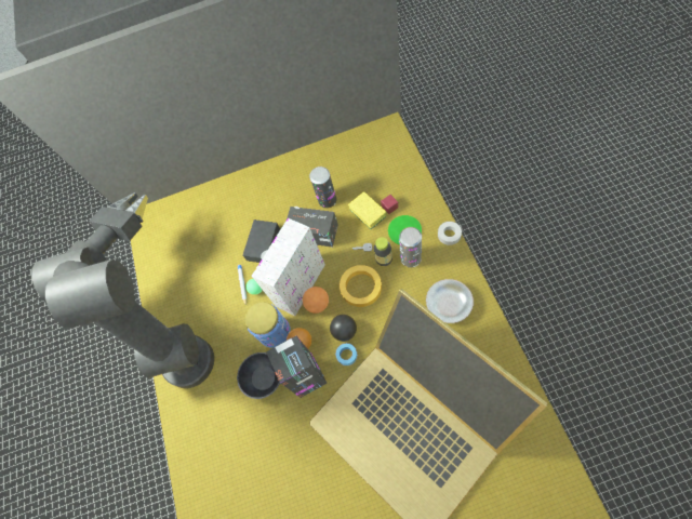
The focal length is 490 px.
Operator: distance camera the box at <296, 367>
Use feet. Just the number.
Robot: 3.3
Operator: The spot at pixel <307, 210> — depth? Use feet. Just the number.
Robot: 4.3
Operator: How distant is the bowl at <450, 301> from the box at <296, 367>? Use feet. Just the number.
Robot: 1.4
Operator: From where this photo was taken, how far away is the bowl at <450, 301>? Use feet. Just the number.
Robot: 4.0
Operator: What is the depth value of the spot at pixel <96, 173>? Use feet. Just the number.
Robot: 4.3
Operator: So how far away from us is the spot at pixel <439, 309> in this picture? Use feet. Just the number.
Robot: 4.0
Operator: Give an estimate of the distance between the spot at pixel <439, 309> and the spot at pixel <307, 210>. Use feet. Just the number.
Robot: 1.4
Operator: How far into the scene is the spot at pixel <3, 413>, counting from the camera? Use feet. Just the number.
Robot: 6.5
